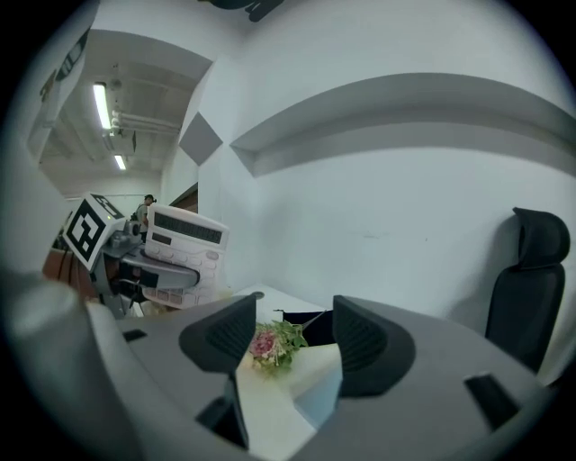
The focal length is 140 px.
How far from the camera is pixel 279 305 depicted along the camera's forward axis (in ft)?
1.68

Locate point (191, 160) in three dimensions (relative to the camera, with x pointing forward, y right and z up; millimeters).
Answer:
(1100, -1031, 697)

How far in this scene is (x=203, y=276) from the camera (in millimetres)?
193

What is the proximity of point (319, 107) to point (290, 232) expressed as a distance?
0.51 metres

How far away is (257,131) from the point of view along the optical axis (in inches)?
19.61

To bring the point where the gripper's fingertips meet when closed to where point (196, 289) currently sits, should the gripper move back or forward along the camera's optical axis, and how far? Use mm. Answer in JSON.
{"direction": "forward", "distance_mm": 83}

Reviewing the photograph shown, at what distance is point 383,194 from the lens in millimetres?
392

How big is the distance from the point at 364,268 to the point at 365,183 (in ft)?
0.99

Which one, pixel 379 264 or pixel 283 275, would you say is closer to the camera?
pixel 379 264

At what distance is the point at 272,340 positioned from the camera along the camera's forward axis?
245 millimetres

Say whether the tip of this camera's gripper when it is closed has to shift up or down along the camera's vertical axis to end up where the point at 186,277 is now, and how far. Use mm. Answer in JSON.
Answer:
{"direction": "down", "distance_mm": 21}

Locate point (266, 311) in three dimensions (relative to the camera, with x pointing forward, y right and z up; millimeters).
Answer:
(467, -100, -317)

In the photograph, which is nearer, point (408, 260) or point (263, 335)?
point (263, 335)

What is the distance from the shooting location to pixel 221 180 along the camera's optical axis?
58.1cm

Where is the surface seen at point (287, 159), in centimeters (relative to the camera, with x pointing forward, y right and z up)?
(58.7, -2.5, 32.2)

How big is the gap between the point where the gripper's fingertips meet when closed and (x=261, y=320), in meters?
0.42

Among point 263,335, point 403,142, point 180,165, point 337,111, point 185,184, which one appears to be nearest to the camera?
point 263,335

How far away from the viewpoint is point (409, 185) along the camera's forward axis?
341 millimetres

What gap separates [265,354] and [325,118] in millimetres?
738

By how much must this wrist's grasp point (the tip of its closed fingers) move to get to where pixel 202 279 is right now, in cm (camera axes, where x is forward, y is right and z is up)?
(8.6, -14.3, -3.0)

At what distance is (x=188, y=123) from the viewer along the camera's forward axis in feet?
1.69

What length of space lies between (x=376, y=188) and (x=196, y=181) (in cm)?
127.6

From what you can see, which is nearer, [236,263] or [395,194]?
[395,194]

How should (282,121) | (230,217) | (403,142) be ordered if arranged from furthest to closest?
1. (230,217)
2. (282,121)
3. (403,142)

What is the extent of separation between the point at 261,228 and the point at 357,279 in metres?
0.52

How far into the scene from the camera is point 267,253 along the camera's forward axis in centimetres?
70.7

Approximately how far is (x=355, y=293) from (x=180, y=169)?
216.8cm
